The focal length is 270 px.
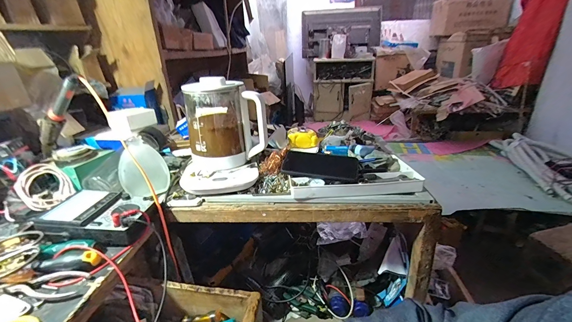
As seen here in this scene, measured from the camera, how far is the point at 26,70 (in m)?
0.718

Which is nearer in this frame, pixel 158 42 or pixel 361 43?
pixel 158 42

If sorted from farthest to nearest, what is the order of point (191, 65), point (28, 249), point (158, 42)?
1. point (191, 65)
2. point (158, 42)
3. point (28, 249)

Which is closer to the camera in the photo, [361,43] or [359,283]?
[359,283]

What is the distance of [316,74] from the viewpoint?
2.712 meters

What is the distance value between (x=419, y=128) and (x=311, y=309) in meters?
1.986

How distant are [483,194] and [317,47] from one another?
6.563ft

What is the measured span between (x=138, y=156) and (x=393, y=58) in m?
2.637

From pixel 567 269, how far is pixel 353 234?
113.1 centimetres

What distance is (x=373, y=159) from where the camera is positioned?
0.616m

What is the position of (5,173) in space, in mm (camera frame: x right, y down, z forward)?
(-573, 26, 547)

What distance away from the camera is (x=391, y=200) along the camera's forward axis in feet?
1.723

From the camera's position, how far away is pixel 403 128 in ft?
7.476

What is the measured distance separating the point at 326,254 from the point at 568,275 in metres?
1.171

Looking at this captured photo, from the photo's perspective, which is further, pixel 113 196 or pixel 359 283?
pixel 359 283

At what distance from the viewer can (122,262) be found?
45.3 cm

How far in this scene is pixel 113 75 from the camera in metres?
1.018

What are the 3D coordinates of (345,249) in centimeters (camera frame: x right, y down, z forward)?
(17.8, 26.4, 79.9)

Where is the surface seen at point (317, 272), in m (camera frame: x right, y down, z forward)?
(0.093, 0.333, 0.801)

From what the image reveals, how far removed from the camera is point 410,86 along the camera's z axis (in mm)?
2549

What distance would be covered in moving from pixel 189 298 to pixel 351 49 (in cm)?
260.2

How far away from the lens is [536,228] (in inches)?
57.02

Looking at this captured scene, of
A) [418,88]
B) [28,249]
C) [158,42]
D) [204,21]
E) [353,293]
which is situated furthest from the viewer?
[418,88]
